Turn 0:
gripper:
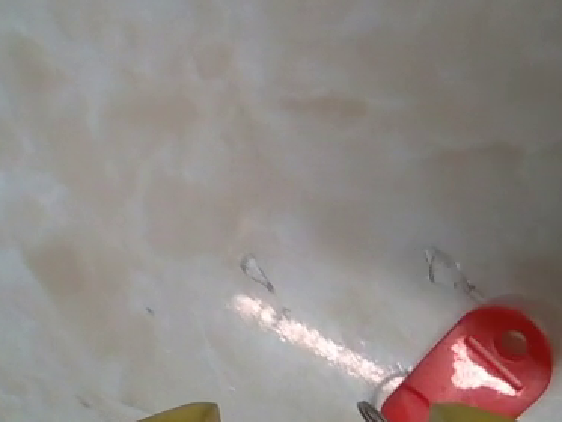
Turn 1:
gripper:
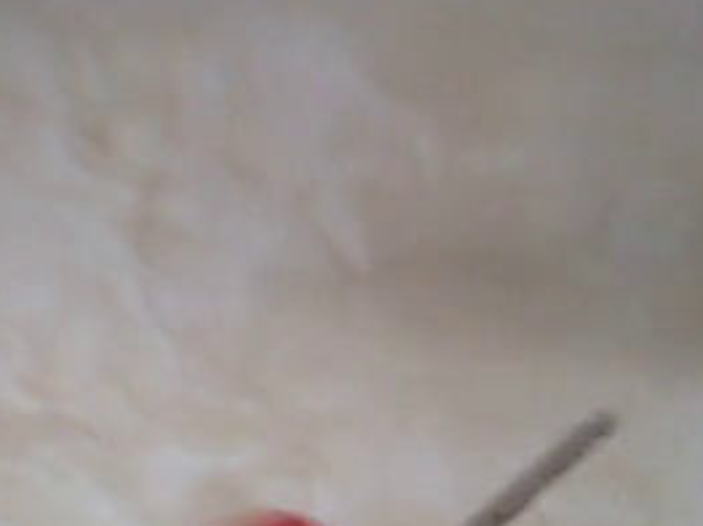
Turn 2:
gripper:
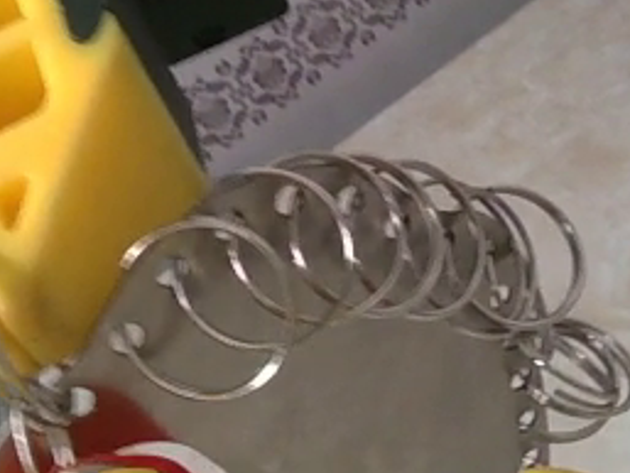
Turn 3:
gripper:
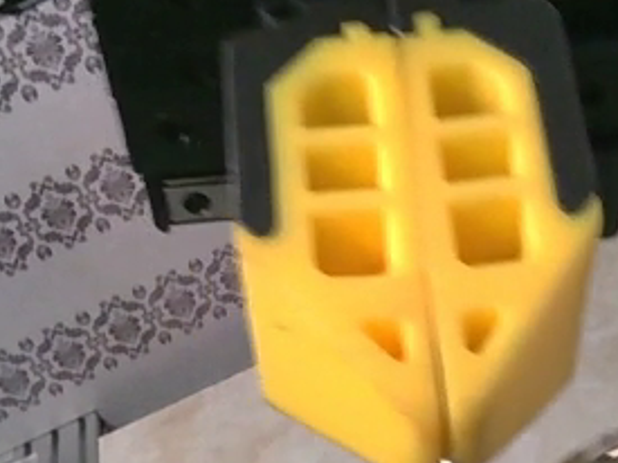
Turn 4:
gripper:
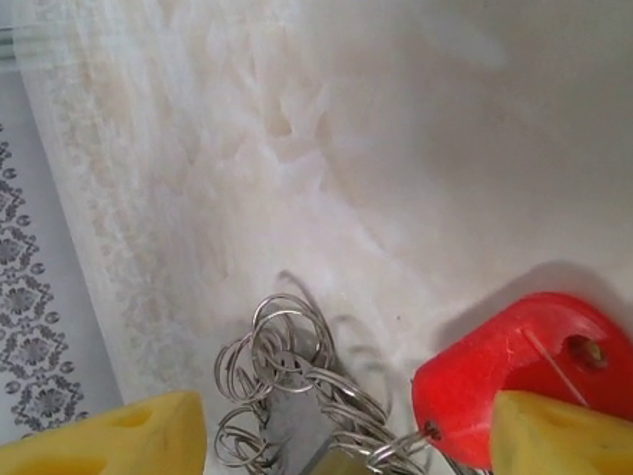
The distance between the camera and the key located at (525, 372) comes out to nine centimetres.
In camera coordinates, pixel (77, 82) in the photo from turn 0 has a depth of nineteen centimetres.
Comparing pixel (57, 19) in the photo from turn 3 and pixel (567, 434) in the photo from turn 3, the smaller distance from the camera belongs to pixel (567, 434) in the photo from turn 3.
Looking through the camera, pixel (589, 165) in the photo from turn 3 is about thirteen centimetres away.
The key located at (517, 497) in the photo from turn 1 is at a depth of twenty-one centimetres.
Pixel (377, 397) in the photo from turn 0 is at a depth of fourteen centimetres.
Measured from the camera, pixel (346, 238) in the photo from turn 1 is twenty-three centimetres away.
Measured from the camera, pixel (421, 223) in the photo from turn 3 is twelve centimetres away.
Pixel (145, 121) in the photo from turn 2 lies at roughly twelve centimetres from the camera.
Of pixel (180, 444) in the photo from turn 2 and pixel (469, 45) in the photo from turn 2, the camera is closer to pixel (180, 444) in the photo from turn 2.
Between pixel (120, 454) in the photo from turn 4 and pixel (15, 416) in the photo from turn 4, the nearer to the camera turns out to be pixel (120, 454) in the photo from turn 4.
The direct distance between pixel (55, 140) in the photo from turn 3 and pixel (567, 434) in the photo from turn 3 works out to forty-nine centimetres.
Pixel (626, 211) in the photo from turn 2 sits fifty-nine centimetres from the camera.
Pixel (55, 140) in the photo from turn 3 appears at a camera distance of seventy-eight centimetres.
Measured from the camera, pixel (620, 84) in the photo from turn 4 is seven centimetres away.
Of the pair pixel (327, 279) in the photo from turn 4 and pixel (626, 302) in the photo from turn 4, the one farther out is pixel (327, 279) in the photo from turn 4.
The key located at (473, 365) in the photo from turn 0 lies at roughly thirteen centimetres from the camera.
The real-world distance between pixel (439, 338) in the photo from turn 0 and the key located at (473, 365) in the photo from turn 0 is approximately one centimetre.
